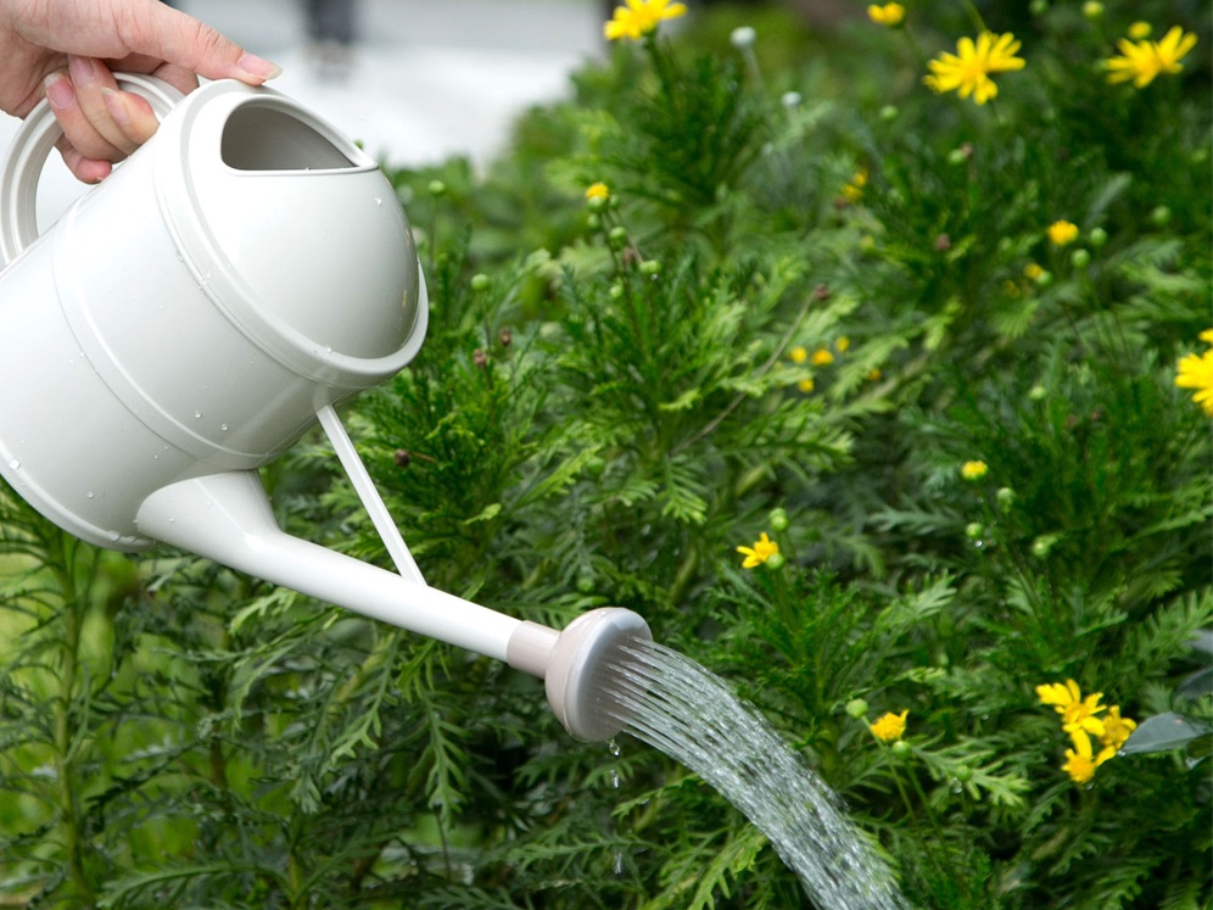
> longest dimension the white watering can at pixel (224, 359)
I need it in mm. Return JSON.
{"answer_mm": 315}
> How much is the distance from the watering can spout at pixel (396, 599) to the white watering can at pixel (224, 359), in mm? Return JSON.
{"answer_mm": 111}
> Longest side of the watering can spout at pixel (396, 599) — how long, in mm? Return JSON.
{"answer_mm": 187}
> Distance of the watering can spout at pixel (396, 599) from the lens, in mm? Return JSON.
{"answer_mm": 1034}
